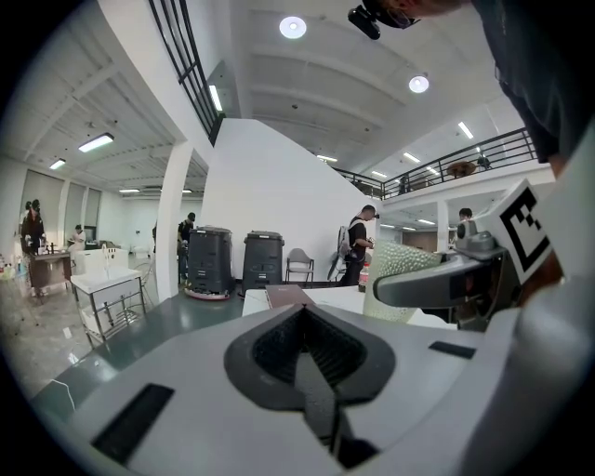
### What is the distance between the camera and pixel 221,136?
[1] 2.44 m
[2] 21.93 m
[3] 5.08 m
[4] 10.55 m
1

### depth check: pixel 350,134 beyond pixel 304,248?
[1] Yes
[2] No
1

### At what distance from the camera does pixel 351,126 appear?
[1] 8.51 m
[2] 1.49 m
[3] 4.76 m
[4] 2.67 m
3

### how far is it pixel 287,182 to pixel 346,118
[1] 2.56 m
[2] 4.39 m
[3] 0.88 m
[4] 1.50 m
2

